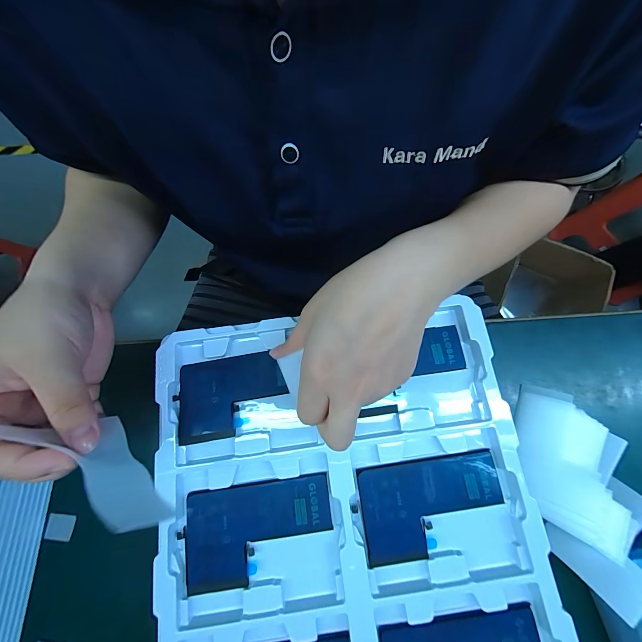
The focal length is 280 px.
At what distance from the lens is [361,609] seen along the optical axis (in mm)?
192

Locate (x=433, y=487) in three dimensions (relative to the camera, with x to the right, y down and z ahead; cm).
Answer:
(8.7, 12.9, 21.7)

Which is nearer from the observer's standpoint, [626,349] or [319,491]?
[319,491]

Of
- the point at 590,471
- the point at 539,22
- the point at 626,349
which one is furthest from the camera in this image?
the point at 626,349

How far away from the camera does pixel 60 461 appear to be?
150 millimetres

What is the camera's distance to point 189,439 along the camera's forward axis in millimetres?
224

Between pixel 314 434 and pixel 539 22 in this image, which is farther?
pixel 314 434

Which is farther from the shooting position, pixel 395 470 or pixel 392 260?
pixel 395 470

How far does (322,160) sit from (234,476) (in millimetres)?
241

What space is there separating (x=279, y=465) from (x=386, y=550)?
100 mm

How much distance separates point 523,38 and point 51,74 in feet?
0.87

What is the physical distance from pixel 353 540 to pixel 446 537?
0.07 metres

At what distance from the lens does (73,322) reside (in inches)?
7.02

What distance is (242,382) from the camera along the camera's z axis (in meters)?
0.24

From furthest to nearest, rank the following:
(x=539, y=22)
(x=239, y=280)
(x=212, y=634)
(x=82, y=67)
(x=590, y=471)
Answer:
(x=239, y=280)
(x=590, y=471)
(x=212, y=634)
(x=82, y=67)
(x=539, y=22)

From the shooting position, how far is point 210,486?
218 mm

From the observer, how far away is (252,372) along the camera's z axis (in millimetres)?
238

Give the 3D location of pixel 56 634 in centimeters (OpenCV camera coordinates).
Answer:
(-26.6, 31.6, 28.2)

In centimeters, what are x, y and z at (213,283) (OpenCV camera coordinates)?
(-16.9, -5.9, 44.1)

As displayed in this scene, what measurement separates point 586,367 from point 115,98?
17.97 inches

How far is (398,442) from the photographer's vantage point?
0.735 ft

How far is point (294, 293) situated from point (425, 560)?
284 mm

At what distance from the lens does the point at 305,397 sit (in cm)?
18.8
